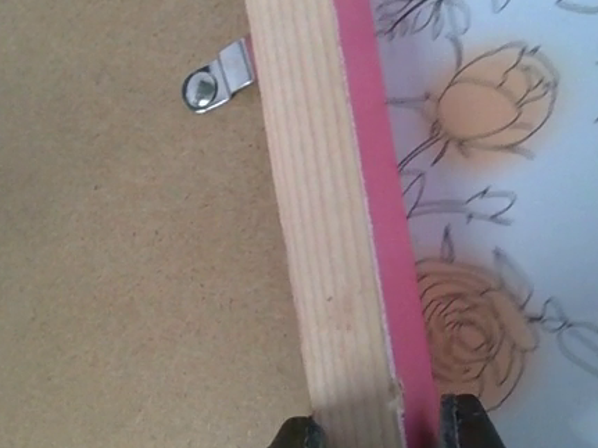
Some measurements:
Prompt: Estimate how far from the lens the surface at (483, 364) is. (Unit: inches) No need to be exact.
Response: 4 inches

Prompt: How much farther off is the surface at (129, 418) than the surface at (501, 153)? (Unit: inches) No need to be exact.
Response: 1 inch

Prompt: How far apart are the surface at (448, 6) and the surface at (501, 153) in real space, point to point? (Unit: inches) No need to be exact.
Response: 1 inch

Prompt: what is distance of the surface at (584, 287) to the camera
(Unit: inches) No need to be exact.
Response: 4 inches

